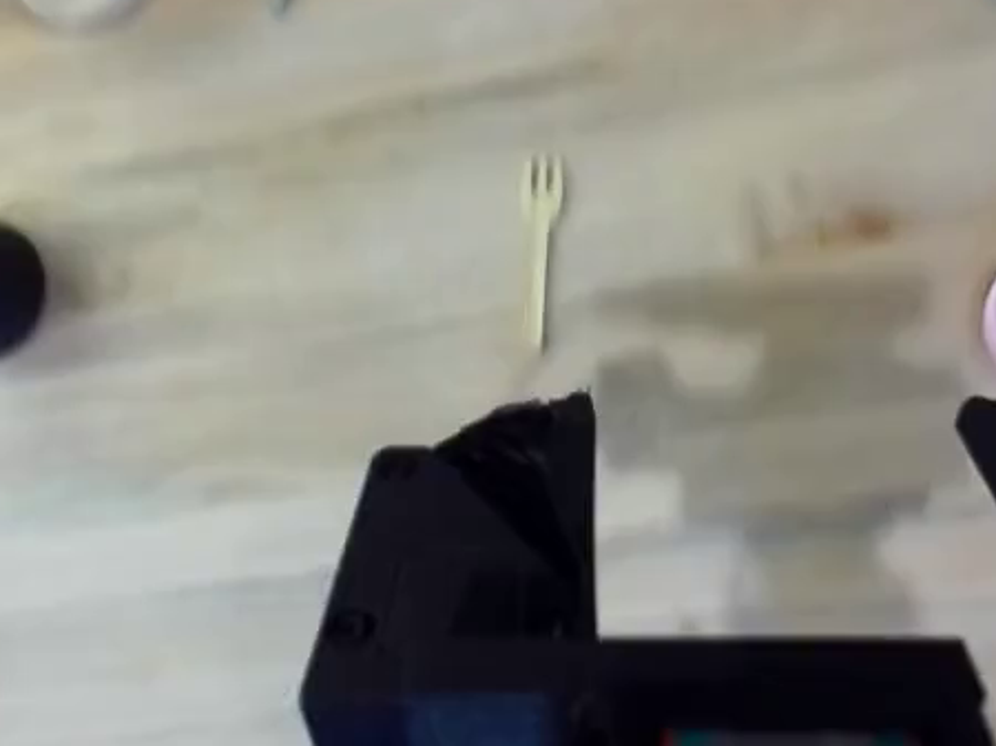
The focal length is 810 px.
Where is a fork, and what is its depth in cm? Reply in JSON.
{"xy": [545, 167], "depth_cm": 46.9}
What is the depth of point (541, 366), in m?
0.467
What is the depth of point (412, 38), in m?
0.484
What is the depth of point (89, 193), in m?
0.516
